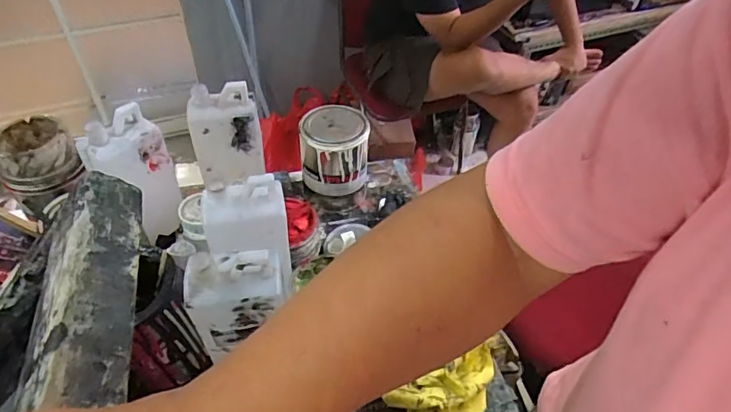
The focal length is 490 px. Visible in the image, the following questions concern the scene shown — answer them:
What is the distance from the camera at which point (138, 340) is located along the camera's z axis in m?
0.52

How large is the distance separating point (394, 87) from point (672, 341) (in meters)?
1.56

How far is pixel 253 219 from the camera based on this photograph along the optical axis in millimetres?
550

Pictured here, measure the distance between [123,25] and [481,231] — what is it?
7.131ft

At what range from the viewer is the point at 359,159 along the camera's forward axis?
77.6 cm

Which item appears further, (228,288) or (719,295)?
(228,288)

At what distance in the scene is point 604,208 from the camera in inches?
10.55

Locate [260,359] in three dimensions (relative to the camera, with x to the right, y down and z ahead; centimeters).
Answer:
(-4.5, 6.6, 21.1)

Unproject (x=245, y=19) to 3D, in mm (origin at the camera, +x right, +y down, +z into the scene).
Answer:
(-503, -774, 2025)

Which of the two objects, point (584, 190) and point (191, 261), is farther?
point (191, 261)

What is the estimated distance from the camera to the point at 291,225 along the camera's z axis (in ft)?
2.33

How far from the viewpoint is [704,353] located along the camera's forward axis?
9.56 inches

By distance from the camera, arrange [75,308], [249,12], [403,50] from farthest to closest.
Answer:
[249,12], [403,50], [75,308]

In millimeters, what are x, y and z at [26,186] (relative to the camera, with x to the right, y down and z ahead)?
(-447, -26, 625)

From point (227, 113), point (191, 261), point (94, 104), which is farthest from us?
point (94, 104)

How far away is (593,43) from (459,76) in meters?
0.85

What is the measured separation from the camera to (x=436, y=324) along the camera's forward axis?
26.1 cm

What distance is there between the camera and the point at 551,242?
0.29 meters

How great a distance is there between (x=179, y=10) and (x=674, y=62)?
82.47 inches

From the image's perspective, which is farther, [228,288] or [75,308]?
[228,288]

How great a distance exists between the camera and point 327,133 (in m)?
0.76

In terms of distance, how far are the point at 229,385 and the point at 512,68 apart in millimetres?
1608

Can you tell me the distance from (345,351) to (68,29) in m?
2.25
